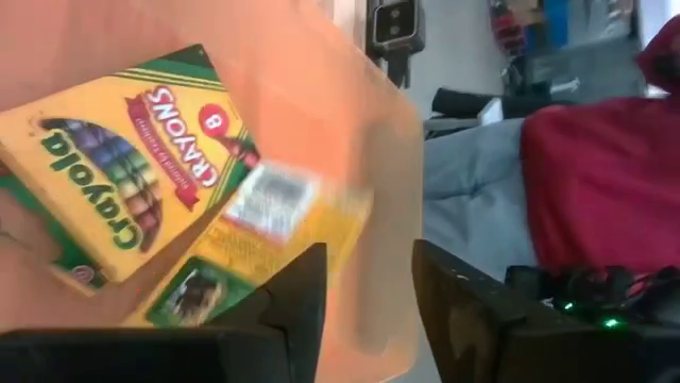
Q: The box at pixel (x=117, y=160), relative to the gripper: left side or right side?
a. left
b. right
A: a
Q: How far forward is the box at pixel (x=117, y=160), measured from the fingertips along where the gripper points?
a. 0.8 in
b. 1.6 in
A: b
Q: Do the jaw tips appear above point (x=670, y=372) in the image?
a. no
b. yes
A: b
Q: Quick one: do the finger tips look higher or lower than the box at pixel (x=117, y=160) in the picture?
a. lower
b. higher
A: a
